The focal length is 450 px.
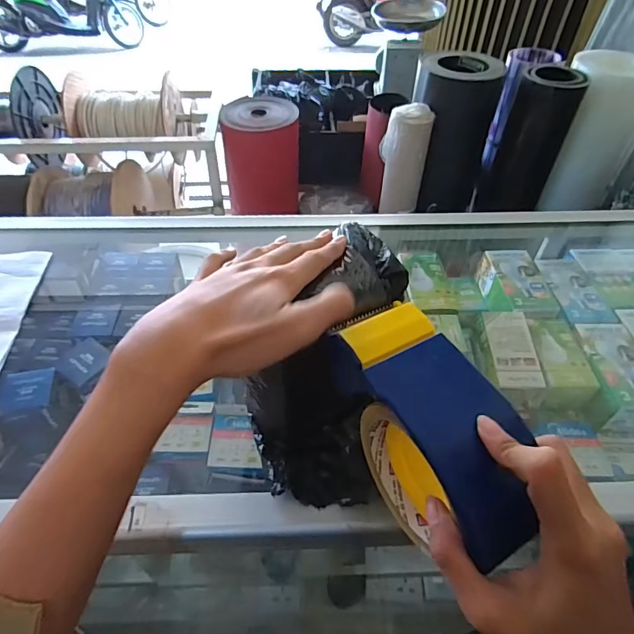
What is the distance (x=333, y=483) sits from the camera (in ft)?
1.150

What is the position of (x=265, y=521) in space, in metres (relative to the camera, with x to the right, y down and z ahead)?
(-0.039, 0.152, 0.345)

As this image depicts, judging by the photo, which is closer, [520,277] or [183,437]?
[183,437]

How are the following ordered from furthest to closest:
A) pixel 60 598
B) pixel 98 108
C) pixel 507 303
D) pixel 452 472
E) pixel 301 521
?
pixel 98 108, pixel 507 303, pixel 301 521, pixel 452 472, pixel 60 598

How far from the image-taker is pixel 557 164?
142.4 centimetres

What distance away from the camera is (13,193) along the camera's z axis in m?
1.371

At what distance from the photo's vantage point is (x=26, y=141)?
116.3cm

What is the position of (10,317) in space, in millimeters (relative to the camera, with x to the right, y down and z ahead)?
(-326, 0, 465)

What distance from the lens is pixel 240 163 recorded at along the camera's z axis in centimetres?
140.2

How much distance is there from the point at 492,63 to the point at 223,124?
79.8 cm

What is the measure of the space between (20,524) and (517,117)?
148.1 centimetres

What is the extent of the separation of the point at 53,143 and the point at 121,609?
111.9 cm

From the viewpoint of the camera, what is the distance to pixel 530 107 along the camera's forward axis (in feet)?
4.084

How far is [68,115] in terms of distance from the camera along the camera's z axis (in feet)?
3.919

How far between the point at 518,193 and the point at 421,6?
0.820m

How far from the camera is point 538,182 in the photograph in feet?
4.577

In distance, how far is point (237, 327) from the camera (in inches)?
8.28

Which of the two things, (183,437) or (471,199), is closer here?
(183,437)

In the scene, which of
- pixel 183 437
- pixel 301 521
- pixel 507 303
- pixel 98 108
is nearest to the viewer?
pixel 301 521

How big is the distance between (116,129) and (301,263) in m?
1.252

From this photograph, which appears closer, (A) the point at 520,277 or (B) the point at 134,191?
(A) the point at 520,277

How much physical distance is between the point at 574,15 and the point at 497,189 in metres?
1.516

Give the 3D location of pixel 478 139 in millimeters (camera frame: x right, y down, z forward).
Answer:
(531, -587, 1440)
